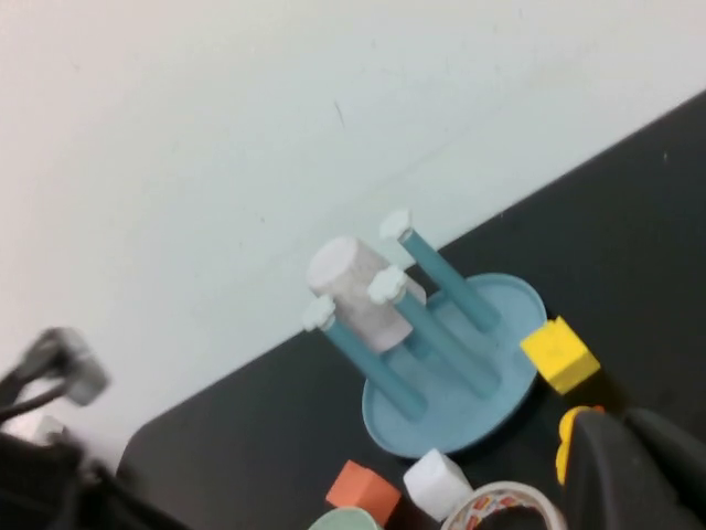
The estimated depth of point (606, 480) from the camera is 0.089 m.
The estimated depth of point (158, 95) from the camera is 0.530 m.
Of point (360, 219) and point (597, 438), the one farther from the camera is point (360, 219).
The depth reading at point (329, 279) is 0.433 m.
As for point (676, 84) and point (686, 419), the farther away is point (676, 84).
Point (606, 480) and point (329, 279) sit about 0.347 m from each other.
